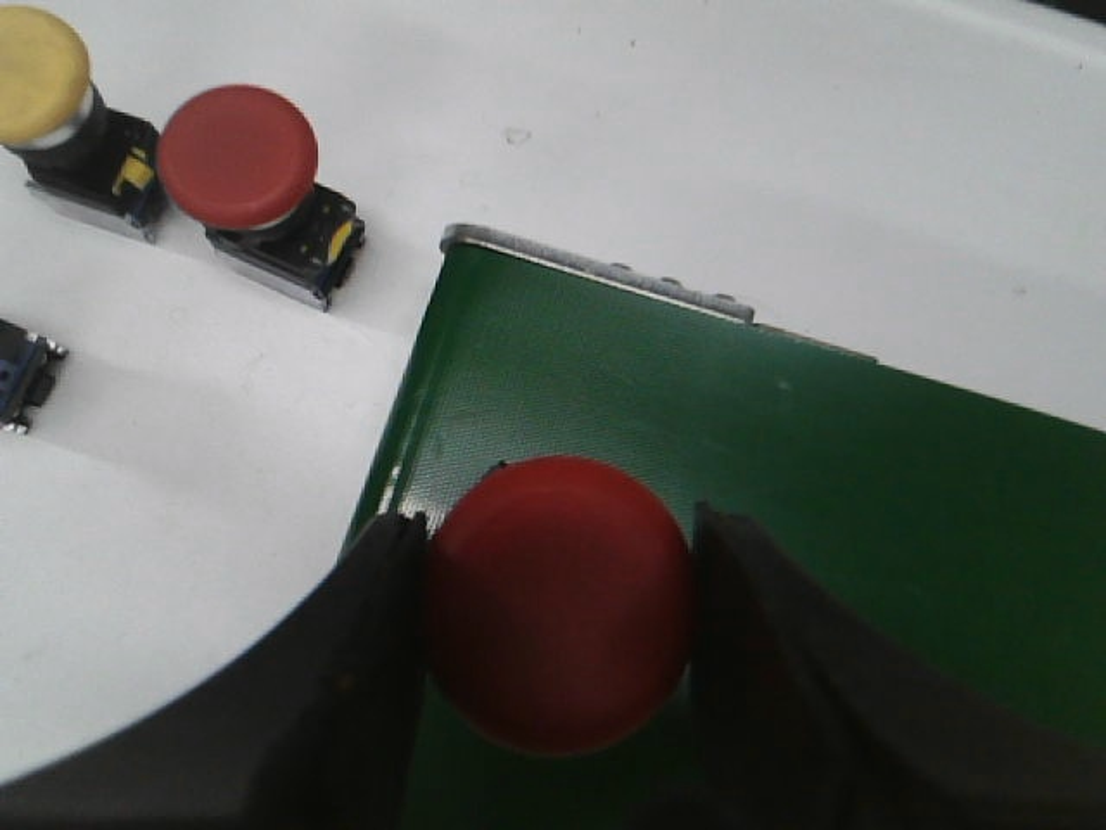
**For the red button at <557, 606>, is its width over 9 cm?**
no

**How far from the camera would you say the green belt at <830, 502> is?**
20.3 cm

**At what distance from the camera does the red button at <557, 606> appear?**
11.5 cm

